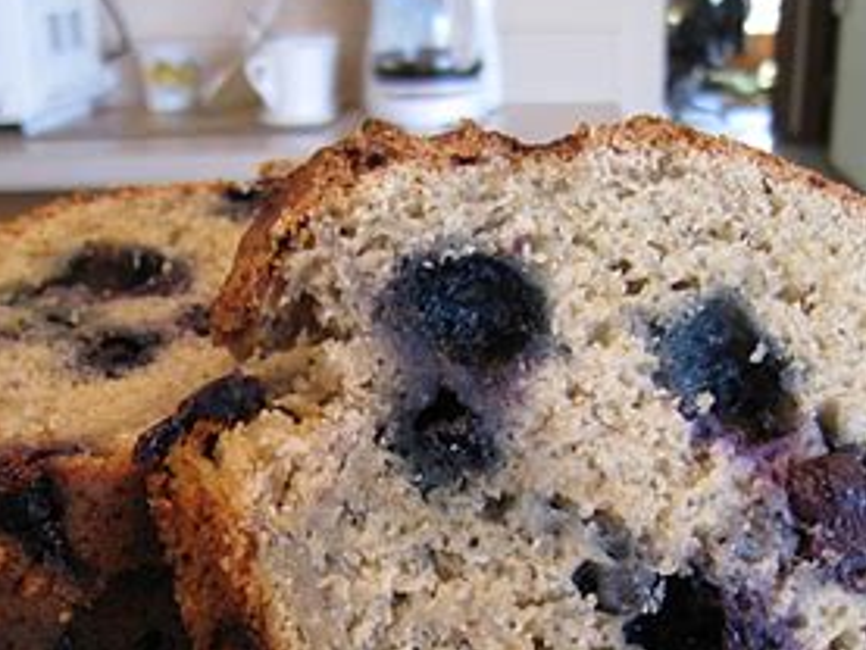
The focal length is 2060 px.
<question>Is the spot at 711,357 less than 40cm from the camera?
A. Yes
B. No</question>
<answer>B</answer>
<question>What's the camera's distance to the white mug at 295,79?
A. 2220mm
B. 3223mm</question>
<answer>A</answer>
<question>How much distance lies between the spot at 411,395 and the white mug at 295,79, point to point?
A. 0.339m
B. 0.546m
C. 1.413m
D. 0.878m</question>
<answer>C</answer>
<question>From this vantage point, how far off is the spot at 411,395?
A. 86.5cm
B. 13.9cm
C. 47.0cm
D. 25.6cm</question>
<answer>A</answer>
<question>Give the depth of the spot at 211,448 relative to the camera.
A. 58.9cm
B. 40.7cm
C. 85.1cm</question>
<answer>C</answer>
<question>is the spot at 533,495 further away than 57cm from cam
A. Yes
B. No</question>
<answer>A</answer>
